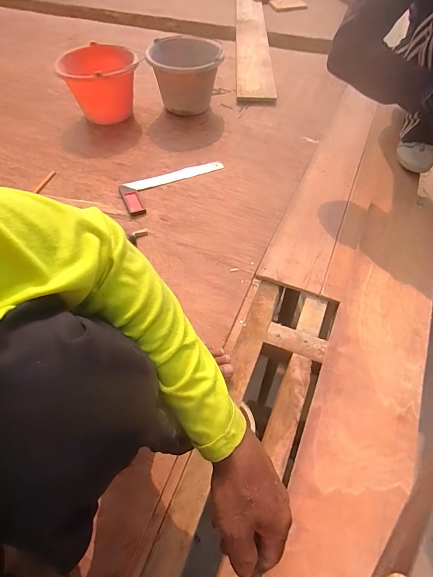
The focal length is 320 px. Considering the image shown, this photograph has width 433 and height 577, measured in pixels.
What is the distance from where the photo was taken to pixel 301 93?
4.123 ft

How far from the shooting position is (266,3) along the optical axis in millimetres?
2072

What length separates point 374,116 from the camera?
112.3cm

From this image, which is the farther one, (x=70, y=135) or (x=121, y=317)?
(x=70, y=135)

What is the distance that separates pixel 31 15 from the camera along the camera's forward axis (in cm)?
187.8

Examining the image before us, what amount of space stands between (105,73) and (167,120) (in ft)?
0.79

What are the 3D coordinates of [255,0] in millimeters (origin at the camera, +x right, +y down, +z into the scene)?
(245, -1833, 2060)

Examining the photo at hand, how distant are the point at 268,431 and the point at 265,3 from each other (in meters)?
2.58

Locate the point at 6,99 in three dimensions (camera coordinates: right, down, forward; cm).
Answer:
(-81.2, -73.4, 125.6)

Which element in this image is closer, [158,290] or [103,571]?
[158,290]

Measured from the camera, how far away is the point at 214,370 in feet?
0.99

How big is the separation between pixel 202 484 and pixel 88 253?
0.44 m

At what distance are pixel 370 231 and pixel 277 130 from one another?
54.3cm

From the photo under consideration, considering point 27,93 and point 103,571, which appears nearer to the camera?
point 103,571

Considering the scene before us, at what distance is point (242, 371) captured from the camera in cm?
60.1

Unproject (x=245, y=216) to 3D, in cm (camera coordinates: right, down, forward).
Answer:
(7.7, -18.9, 84.3)

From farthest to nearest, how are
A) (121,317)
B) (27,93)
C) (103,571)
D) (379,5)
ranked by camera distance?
(27,93)
(379,5)
(103,571)
(121,317)

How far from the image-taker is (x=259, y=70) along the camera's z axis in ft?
4.41

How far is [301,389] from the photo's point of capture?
0.58m

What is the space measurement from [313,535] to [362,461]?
0.13 meters

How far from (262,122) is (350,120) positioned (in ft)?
1.01

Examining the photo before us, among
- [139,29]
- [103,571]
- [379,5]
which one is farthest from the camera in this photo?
[139,29]

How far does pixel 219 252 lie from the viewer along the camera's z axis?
2.514ft
